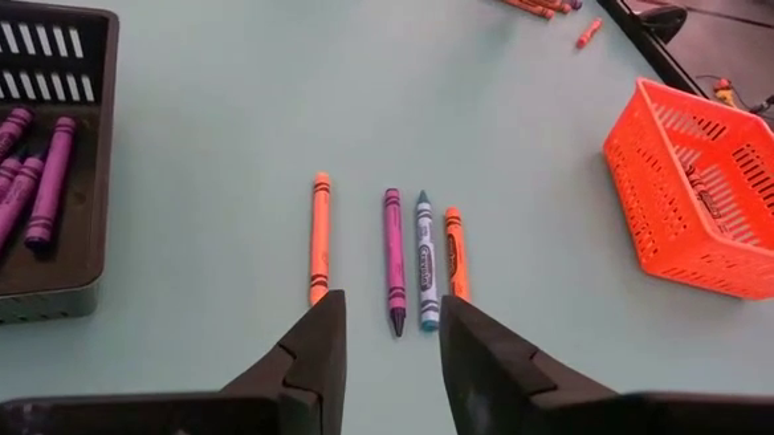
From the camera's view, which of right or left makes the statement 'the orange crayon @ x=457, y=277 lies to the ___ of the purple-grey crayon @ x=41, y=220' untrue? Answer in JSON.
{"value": "left"}
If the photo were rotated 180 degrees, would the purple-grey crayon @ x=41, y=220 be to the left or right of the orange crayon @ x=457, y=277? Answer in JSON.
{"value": "right"}
